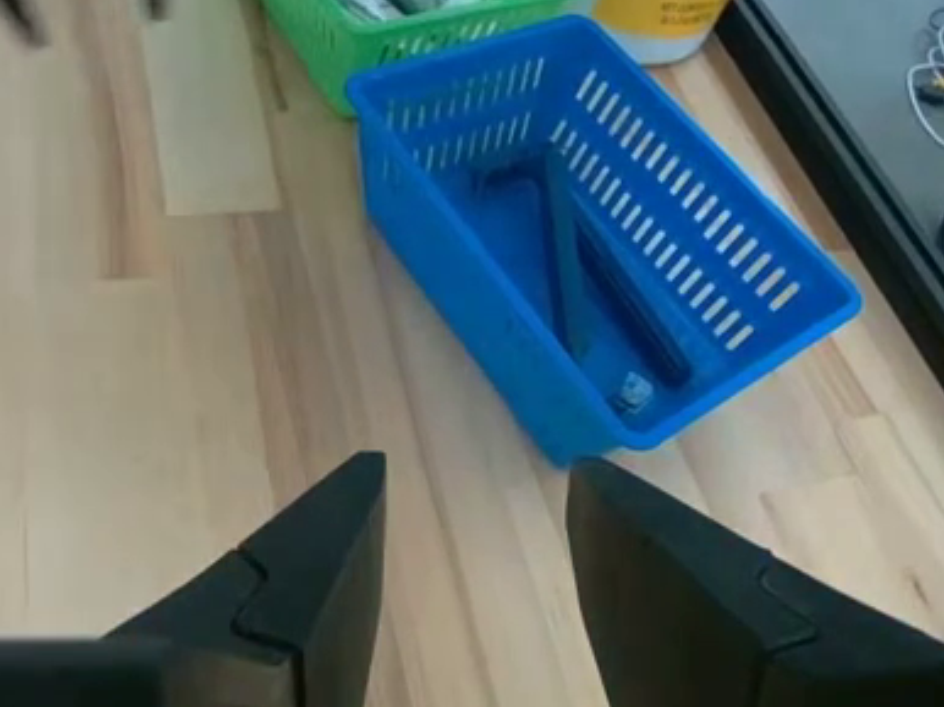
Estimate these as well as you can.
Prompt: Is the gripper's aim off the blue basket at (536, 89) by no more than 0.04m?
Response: Nope.

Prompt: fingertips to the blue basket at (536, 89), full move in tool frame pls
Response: Right: 0.036m, up: 0.041m, forward: 0.235m.

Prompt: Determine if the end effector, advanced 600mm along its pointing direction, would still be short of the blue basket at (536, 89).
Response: Nope.

